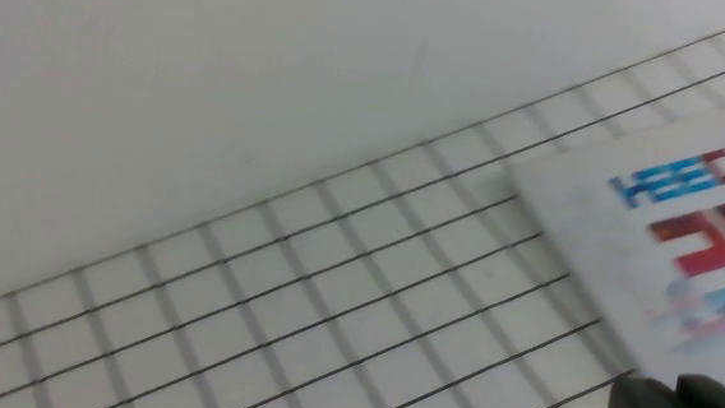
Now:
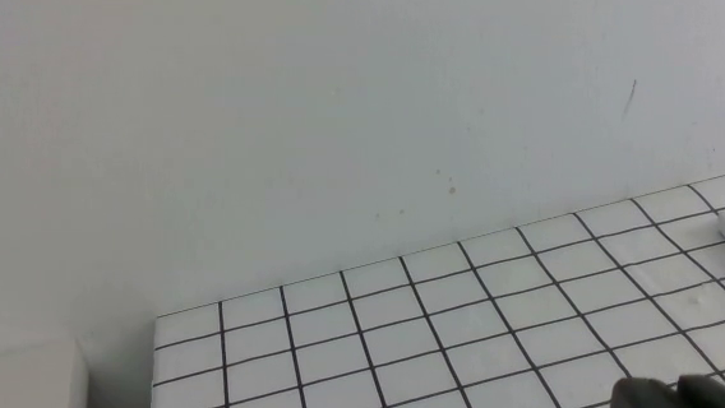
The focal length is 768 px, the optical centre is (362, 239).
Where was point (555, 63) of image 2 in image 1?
[350, 38]
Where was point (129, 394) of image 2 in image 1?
out of view
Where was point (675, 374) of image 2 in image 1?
[476, 362]
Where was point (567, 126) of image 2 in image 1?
[365, 94]
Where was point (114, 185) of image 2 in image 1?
out of view
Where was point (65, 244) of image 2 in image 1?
out of view
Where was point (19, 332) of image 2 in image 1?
out of view
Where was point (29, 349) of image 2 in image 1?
out of view
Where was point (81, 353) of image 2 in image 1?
out of view
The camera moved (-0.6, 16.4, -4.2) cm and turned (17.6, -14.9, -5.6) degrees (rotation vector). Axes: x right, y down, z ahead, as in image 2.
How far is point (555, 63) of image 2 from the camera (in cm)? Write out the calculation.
Match in image 1: (350, 38)
Lens distortion: small
Corrected for the turn = (350, 38) rotated by (-17.6, 14.9, 5.6) degrees = (560, 287)
Disparity in y = 287 - 63 = 224 px
Pixels from centre = 287 - 239 = 48 px
Depth = (focal length * move down - pixels from centre * move ahead) / disparity = (768 * 16.4 - 48 * (-4.2)) / 224 = (12595.2 - (-201.6)) / 224 = 12796.8 / 224 = 57.1 cm
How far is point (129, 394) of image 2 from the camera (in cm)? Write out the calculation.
Match in image 1: out of view, so can't triangulate
Estimated depth ≈ 64.9 cm
